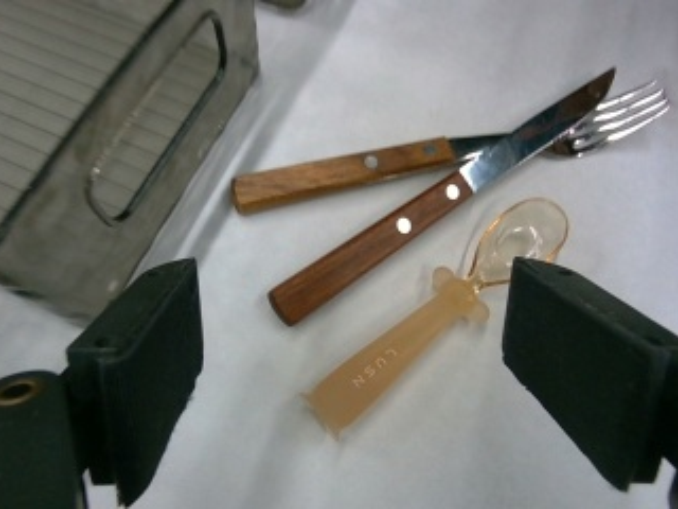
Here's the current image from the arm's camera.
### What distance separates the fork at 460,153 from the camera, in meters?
The fork at 460,153 sits about 0.210 m away.

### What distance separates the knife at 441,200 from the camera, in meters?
The knife at 441,200 sits about 0.199 m away.

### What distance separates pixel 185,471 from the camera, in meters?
Pixel 185,471 sits about 0.161 m away.

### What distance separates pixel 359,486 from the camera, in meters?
Pixel 359,486 sits about 0.164 m away.

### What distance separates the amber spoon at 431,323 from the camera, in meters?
The amber spoon at 431,323 sits about 0.181 m away.

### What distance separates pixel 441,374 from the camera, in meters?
Pixel 441,374 sits about 0.182 m away.

